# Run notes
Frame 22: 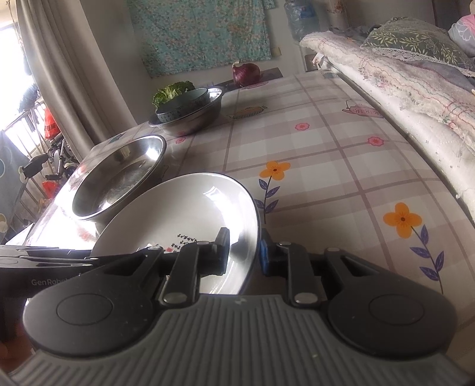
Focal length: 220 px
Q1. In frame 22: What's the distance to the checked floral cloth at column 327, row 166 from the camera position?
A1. 8.9 inches

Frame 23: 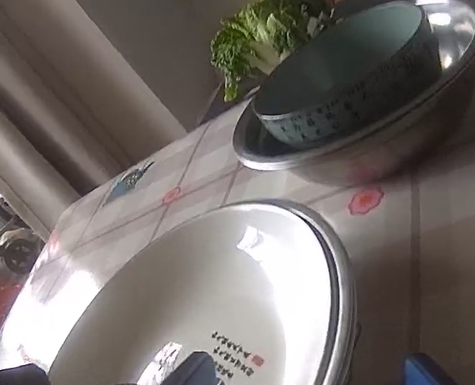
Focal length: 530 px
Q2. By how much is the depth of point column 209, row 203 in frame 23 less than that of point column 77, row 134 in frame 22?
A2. 37.4 inches

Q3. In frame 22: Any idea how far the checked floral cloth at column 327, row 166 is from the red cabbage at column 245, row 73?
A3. 21.0 inches

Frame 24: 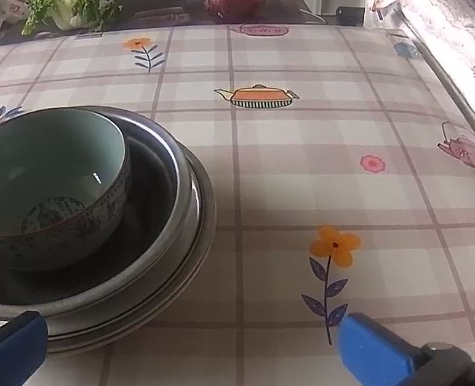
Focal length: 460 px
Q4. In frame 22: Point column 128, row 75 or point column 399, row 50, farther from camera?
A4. Point column 128, row 75

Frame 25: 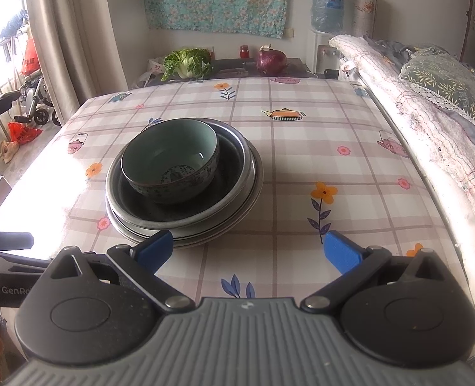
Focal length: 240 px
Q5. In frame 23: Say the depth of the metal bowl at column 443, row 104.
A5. 9.6 inches

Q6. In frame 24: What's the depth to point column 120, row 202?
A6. 9.4 inches

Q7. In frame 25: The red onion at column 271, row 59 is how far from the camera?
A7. 24.4 inches

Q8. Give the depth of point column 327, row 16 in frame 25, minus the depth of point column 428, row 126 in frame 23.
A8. 43.6 inches

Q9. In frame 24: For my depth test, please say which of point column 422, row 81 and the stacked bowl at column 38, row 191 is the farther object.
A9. Point column 422, row 81

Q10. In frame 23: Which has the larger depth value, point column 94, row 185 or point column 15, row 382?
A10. Point column 94, row 185

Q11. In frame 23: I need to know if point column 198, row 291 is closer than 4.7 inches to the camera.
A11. No

